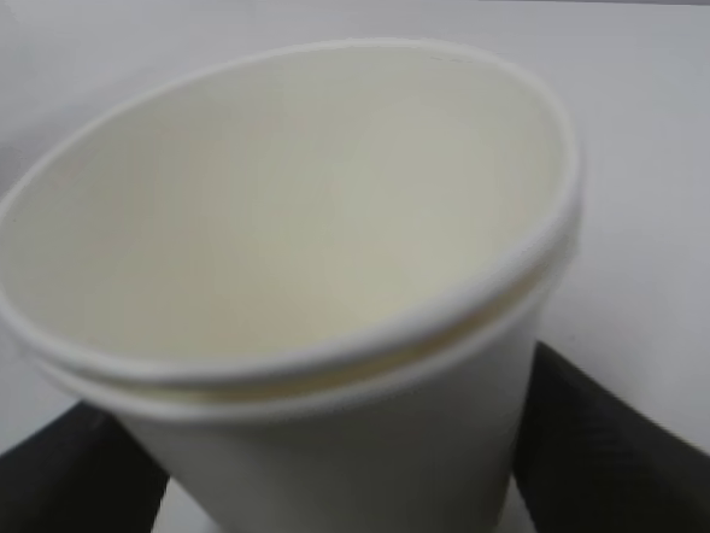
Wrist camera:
Is it point column 569, row 13 or point column 139, row 505 that's farther from the camera? Format: JSON
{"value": "point column 569, row 13"}

Is it point column 30, row 522 or point column 517, row 56 that's farther from the camera? Format: JSON
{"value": "point column 517, row 56"}

Is it point column 596, row 139 or point column 637, row 479 that's farther from the camera? Format: JSON
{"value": "point column 596, row 139"}

Point column 169, row 497 is how far from the camera? Report lengths in cm. Format: JSON
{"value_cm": 14.1}

Roughly how far is point column 596, row 139 from point column 30, row 522 in the actual scene? Report lengths in cm. Format: JSON
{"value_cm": 21.9}

What is the true 3D distance from point column 569, row 13 to point column 517, row 56? Report lengths in cm. Format: JSON
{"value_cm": 5.7}

